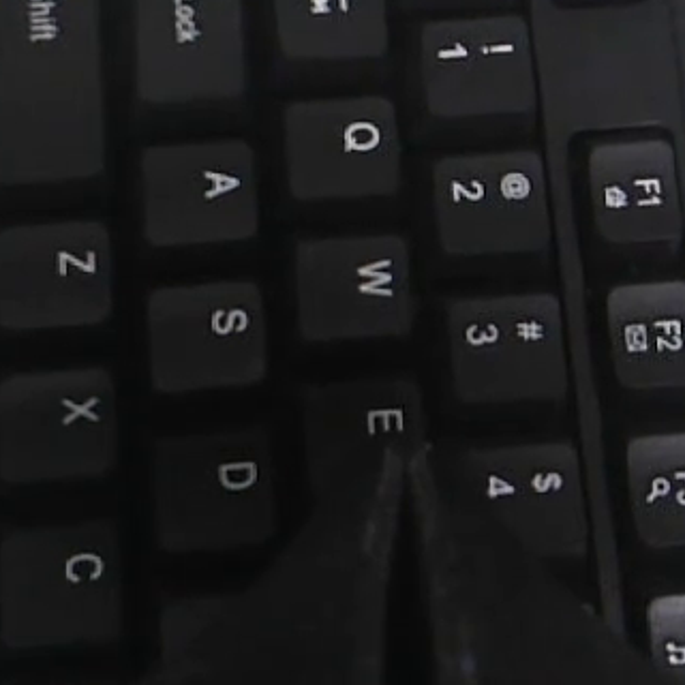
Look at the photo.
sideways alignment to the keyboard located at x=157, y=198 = 3.1 centimeters left.
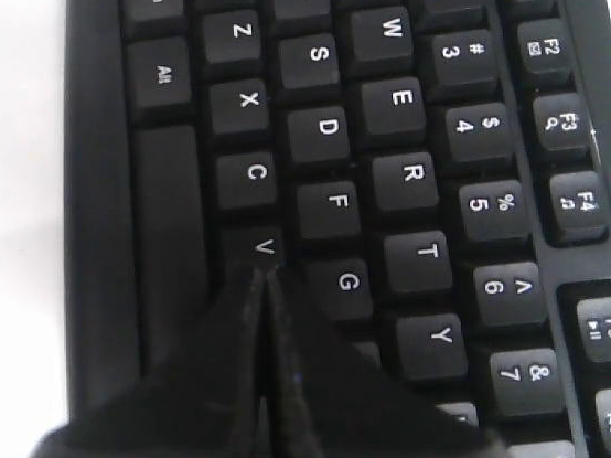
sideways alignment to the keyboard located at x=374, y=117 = 2.8 centimeters right.
